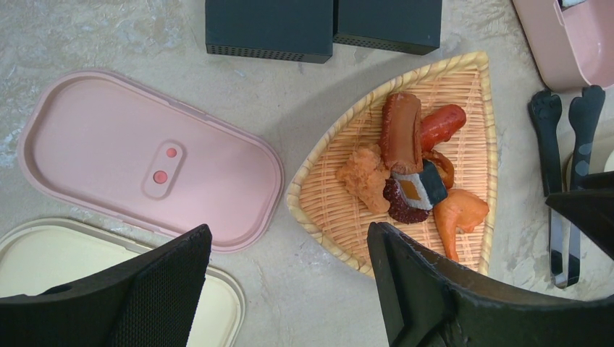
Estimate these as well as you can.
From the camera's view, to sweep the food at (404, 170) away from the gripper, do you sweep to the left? no
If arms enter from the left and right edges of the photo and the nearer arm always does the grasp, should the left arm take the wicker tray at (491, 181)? no
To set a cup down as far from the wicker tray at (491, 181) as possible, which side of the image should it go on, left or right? left
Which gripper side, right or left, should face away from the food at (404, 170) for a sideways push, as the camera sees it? left
